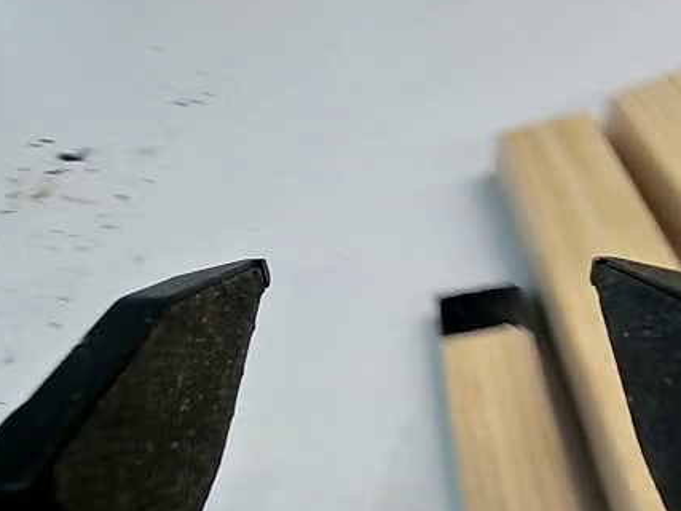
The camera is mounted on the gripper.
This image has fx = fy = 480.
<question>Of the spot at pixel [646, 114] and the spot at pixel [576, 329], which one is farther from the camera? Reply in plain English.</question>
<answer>The spot at pixel [646, 114] sits farther back.</answer>
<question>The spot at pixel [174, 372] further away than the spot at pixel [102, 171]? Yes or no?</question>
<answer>No.</answer>
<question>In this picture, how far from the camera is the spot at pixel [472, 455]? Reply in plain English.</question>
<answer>It's roughly 113 mm from the lens.</answer>
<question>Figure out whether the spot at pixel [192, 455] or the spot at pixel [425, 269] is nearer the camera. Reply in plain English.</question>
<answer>Looks like the spot at pixel [192, 455].</answer>
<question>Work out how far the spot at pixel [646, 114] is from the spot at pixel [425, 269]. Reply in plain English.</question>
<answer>Looks like 93 mm.</answer>
